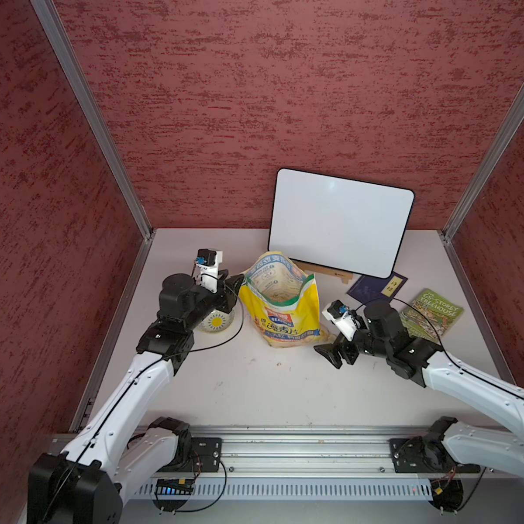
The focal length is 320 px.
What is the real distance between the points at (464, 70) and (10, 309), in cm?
120.7
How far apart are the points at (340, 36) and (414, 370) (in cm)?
77.3
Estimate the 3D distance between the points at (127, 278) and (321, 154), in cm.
80.6
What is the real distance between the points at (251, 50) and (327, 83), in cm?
21.3
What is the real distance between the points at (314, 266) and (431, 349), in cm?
51.6
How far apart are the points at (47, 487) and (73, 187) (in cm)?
70.7
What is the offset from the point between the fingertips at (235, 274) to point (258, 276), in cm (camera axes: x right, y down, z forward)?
5.1, 0.8, 6.3
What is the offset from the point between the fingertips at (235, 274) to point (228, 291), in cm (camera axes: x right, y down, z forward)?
0.0, 3.1, -10.1
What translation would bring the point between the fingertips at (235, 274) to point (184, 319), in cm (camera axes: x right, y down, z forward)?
-6.6, 7.5, -19.3
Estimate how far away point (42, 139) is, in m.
0.730
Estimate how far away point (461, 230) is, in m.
1.204
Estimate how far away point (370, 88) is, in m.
0.857
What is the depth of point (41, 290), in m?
0.729
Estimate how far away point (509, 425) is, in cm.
46.6
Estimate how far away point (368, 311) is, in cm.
66.3
